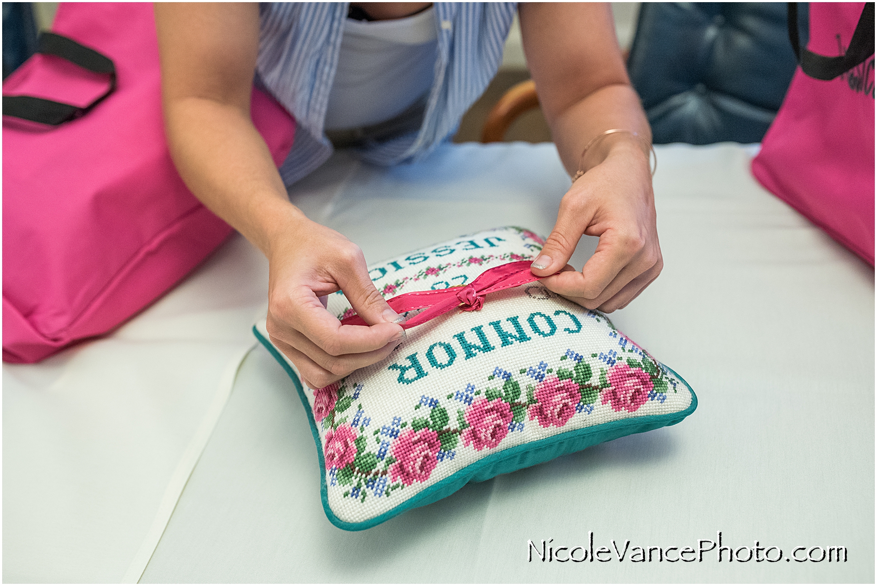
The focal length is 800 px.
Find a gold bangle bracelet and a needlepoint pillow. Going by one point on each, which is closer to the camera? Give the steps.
Gold bangle bracelet: at (607, 133), depth ≈ 71.5 cm
Needlepoint pillow: at (474, 381), depth ≈ 53.1 cm
Compare the depths: 53.1 < 71.5
Closer: needlepoint pillow
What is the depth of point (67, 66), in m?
0.893
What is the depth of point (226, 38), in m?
0.718
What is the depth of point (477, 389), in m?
0.530
